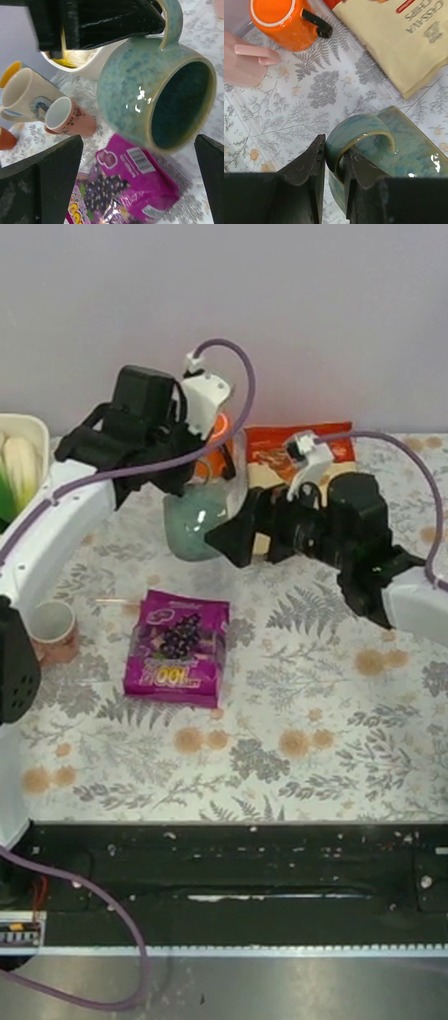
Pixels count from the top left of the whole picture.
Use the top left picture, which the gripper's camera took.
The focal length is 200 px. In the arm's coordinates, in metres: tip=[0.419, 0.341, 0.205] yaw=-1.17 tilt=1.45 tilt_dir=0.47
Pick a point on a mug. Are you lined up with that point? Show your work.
Mug: pixel (140, 88)
Where the gripper would land if lowered straight down: (144, 143)
Offset right in the image ~ 0.011 m
Offset up in the image ~ 0.030 m
Image right, in the arm's axes = (cos(yaw), sin(yaw)) = (cos(-1.17), sin(-1.17)) = (0.390, -0.921)
Image up, in the arm's axes = (-sin(yaw), cos(yaw)) = (0.921, 0.390)
Move = offset right * image right + offset up * image up = 0.011 * (0.390, -0.921) + 0.030 * (0.921, 0.390) = (0.032, 0.002) m
New position = tip + move = (0.419, 0.341) + (0.032, 0.002) = (0.451, 0.343) m
Distance to move = sqrt(0.032**2 + 0.002**2) = 0.032 m
Lined up (within 0.02 m)? 0.032 >= 0.02, so no
